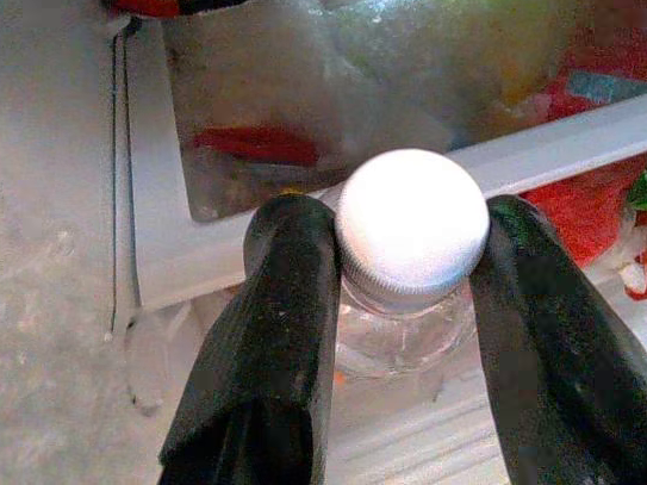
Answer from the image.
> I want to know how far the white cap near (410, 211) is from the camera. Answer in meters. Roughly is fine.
Estimated at 0.09 meters.
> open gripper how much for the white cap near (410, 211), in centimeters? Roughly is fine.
3 centimeters wide.
